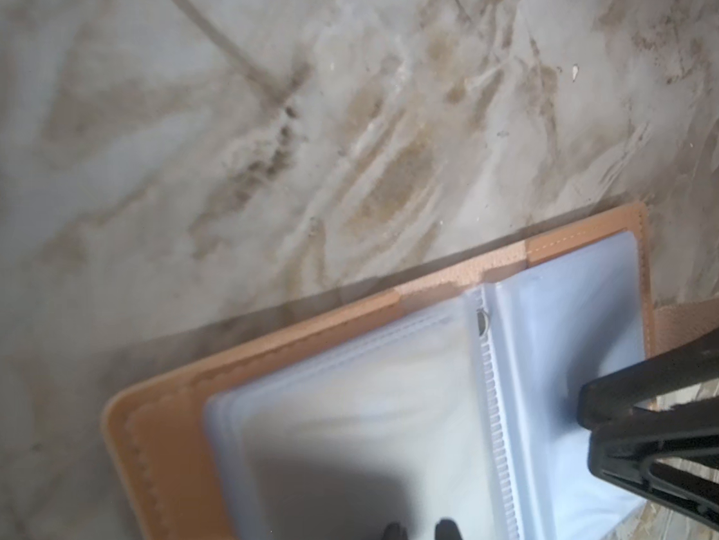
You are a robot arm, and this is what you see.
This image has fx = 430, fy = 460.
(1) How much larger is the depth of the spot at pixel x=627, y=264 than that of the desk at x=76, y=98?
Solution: 0.060 metres.
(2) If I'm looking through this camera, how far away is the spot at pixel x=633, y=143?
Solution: 0.141 metres.
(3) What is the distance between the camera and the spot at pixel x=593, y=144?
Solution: 0.132 metres.
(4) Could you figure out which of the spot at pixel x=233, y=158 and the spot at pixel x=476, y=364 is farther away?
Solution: The spot at pixel x=476, y=364.
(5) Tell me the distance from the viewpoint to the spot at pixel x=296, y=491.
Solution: 0.089 metres.
